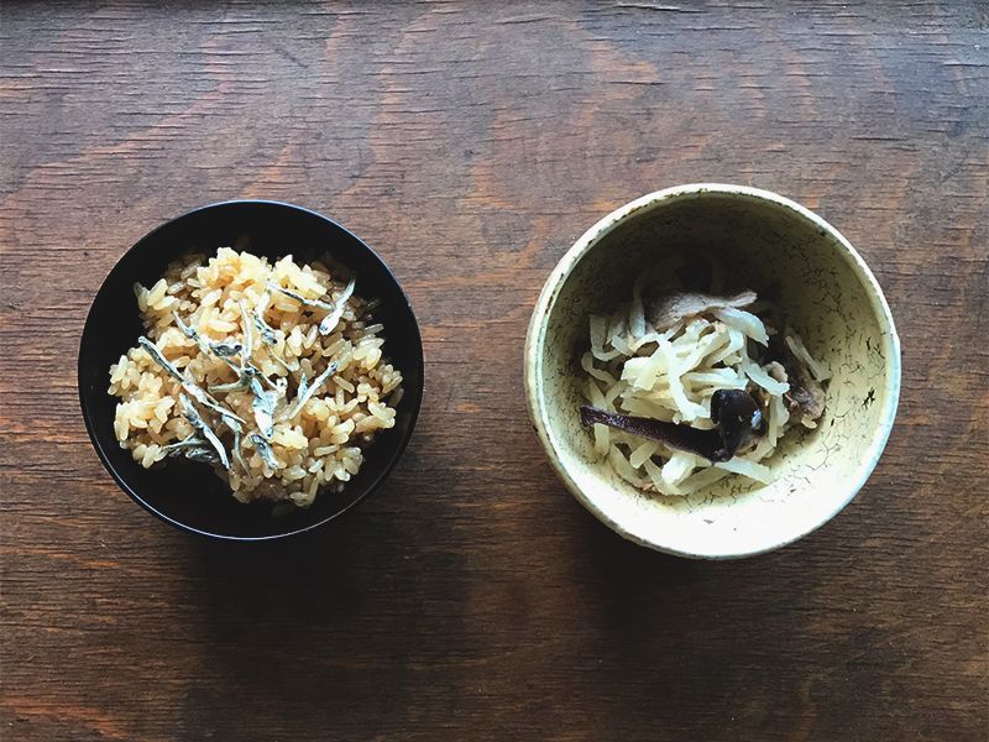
- Tell me how far into the scene the shredded dried daikon sits, measured from the camera. Answer in a sentence.
- The shredded dried daikon sits 52.4 cm from the camera.
- How far back from the lens is the brown seasoned rice? Answer in a sentence.
- The distance between the lens and the brown seasoned rice is 50.9 cm.
- Distance of the dark mushroom strip at (686, 437) from camera < 100 cm? Return a boolean.
- true
- distance from camera to the bowl rim at (653, 204)? Answer in a sentence.
- Along the camera's viewing axis, the bowl rim at (653, 204) is 50.6 cm out.
- Depth estimate for the black lacquer bowl at (124, 327), please. Answer in a sentence.
- The distance between the lens and the black lacquer bowl at (124, 327) is 53.1 cm.
- How far is the ceramic bowl at (810, 309) from the shredded dried daikon at (689, 380)? Answer in a sentence.
- The shredded dried daikon at (689, 380) lies at a distance from the ceramic bowl at (810, 309) of about 5.5 cm.
- Estimate the distance between the camera and the ceramic bowl at (810, 309). Answer in a sentence.
- The camera is separated from the ceramic bowl at (810, 309) by 54.0 cm.
- how about the spot at (715, 392), is it farther than 23 cm from the camera
Return a boolean.
- true
